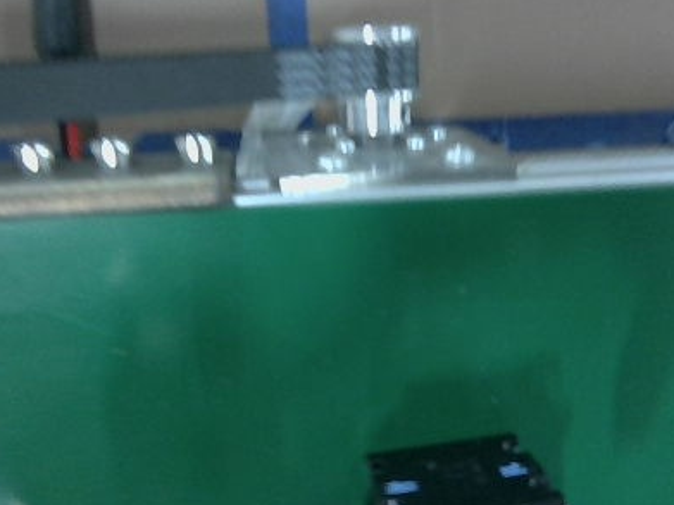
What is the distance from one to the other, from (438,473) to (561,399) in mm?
30

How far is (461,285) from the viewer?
15.9 centimetres

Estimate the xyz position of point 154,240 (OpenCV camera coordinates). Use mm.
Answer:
(-35, -2, 153)

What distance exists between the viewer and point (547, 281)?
0.16m

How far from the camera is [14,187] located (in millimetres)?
150

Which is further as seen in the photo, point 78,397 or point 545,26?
point 545,26

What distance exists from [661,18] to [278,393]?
0.15m

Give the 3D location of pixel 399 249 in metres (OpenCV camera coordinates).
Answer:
(0.012, -0.001, 0.157)

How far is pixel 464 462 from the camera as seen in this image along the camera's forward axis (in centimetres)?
16.3

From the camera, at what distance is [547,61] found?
0.22 m

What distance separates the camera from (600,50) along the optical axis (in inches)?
8.64

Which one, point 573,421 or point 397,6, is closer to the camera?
point 573,421

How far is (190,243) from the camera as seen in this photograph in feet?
0.50

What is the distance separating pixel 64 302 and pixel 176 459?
0.128ft

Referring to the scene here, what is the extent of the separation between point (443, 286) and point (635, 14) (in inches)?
4.36

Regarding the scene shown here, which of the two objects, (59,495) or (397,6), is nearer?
(59,495)

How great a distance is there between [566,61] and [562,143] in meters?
0.02

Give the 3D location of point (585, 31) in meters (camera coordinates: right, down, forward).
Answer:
(0.068, -0.060, 0.218)

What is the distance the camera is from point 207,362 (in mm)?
159

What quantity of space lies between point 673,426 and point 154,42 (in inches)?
6.08

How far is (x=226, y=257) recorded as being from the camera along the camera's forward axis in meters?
0.15
